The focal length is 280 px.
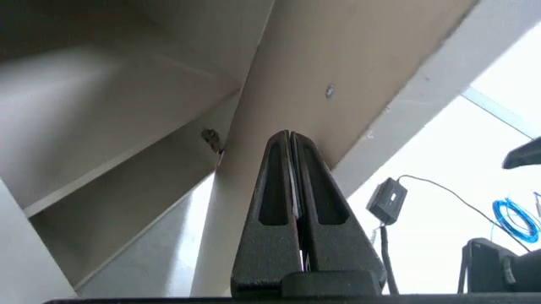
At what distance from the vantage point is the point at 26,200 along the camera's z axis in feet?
0.91

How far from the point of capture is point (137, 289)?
24.42 inches

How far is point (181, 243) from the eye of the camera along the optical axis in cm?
72.4

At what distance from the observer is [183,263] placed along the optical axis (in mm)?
697

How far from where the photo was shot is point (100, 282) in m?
0.61
